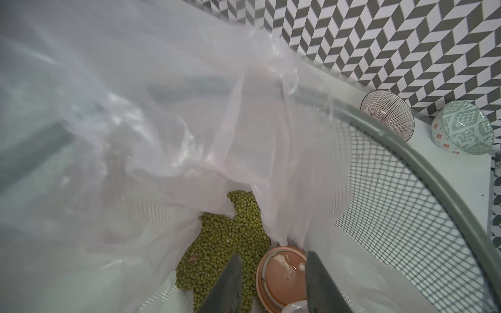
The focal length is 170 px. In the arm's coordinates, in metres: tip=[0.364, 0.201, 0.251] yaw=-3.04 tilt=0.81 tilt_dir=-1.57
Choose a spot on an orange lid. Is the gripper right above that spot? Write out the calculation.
Orange lid: pixel (280, 274)
Spot straight below the gripper: (248, 238)
Error right in the picture ≈ 0.054 m
Error up in the picture ≈ -0.051 m
Picture right, in the arm's axes = (cos(yaw), sin(yaw)) = (cos(-3.04), sin(-3.04)) = (-0.995, -0.101)
Picture up, in the arm's axes = (-sin(yaw), cos(yaw)) = (0.101, -0.995)
Move = error right * picture right + error up * picture up = 0.054 * (-0.995, -0.101) + (-0.051) * (0.101, -0.995) = (-0.059, 0.045) m
New position = tip + move = (0.364, 0.201) + (-0.059, 0.045) = (0.305, 0.246) m
Length of the move = sqrt((-0.059)^2 + 0.045^2) = 0.074 m
Lined up (within 0.02 m)? 0.074 >= 0.02, so no
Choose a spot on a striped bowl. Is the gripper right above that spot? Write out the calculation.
Striped bowl: pixel (383, 104)
Spot straight below the gripper: (248, 238)
Error right in the picture ≈ 0.297 m
Error up in the picture ≈ 0.267 m
Picture right, in the arm's axes = (cos(yaw), sin(yaw)) = (cos(-3.04), sin(-3.04)) = (-0.995, -0.101)
Picture up, in the arm's axes = (-sin(yaw), cos(yaw)) = (0.101, -0.995)
Move = error right * picture right + error up * picture up = 0.297 * (-0.995, -0.101) + 0.267 * (0.101, -0.995) = (-0.269, -0.296) m
New position = tip + move = (0.364, 0.201) + (-0.269, -0.296) = (0.095, -0.095) m
Length of the move = sqrt((-0.269)^2 + (-0.296)^2) = 0.400 m
Lined up (within 0.02 m)? 0.400 >= 0.02, so no
